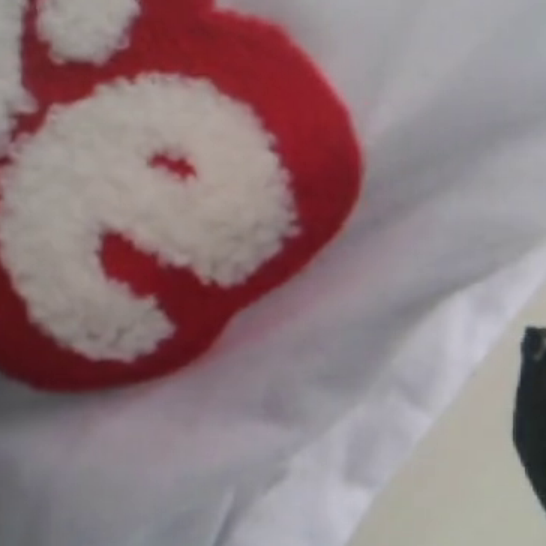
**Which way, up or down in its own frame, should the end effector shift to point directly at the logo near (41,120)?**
up

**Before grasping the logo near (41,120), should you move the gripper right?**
no

